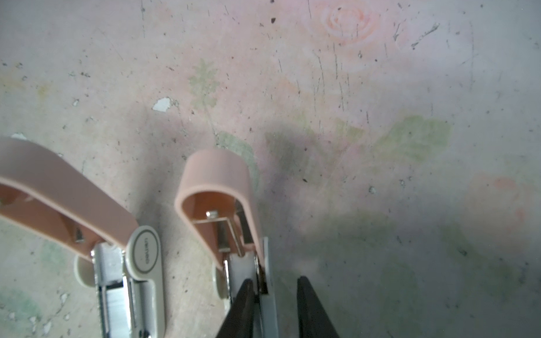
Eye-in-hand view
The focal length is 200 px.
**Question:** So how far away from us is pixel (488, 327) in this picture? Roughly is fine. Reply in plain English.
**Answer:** Roughly 11 centimetres.

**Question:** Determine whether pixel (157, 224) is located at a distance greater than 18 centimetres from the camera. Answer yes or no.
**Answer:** no

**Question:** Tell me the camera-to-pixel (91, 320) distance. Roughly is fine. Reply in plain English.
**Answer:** 11 centimetres from the camera.

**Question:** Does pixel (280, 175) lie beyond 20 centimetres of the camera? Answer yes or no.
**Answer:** no

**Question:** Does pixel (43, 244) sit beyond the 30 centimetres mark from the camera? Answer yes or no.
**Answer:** no

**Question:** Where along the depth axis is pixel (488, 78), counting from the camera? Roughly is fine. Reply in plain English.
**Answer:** That's 13 centimetres.

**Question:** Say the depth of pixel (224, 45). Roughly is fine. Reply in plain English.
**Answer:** Approximately 14 centimetres.

